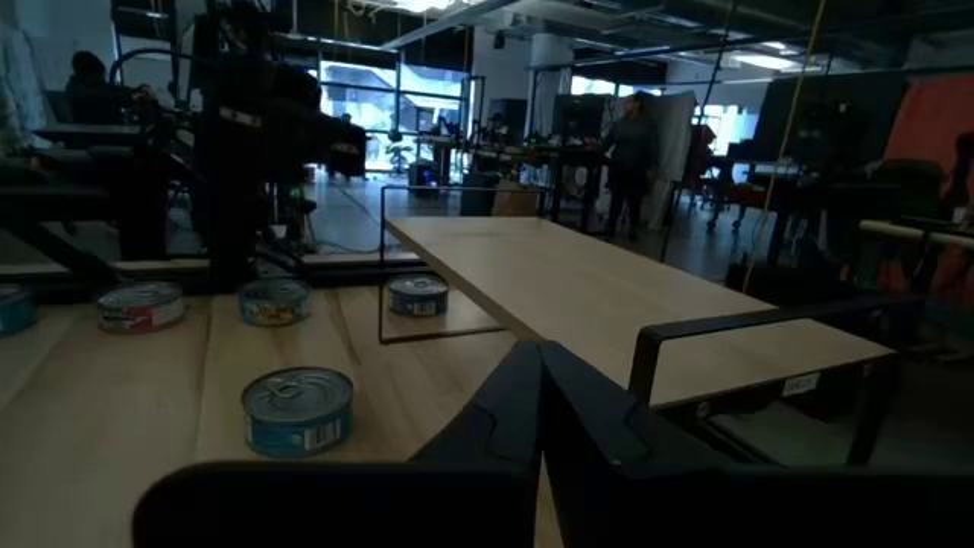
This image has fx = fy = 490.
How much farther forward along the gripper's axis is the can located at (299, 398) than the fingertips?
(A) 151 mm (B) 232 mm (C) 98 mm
(B) 232 mm
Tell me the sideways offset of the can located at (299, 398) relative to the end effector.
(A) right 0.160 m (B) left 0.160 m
(B) left 0.160 m
